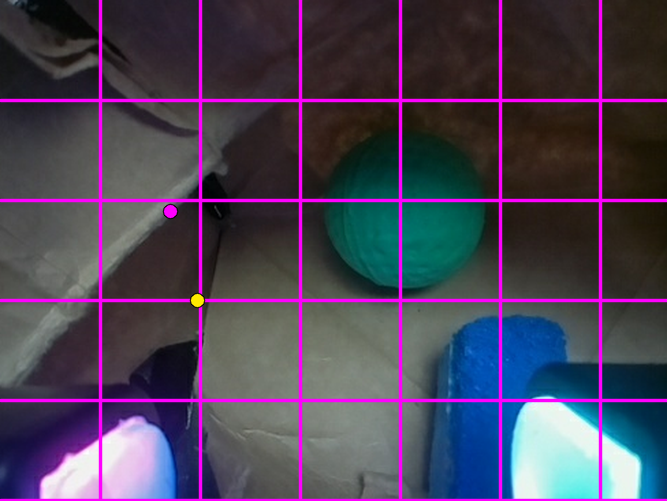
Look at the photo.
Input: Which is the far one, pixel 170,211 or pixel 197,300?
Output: pixel 197,300
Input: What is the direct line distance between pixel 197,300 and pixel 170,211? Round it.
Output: 2 inches
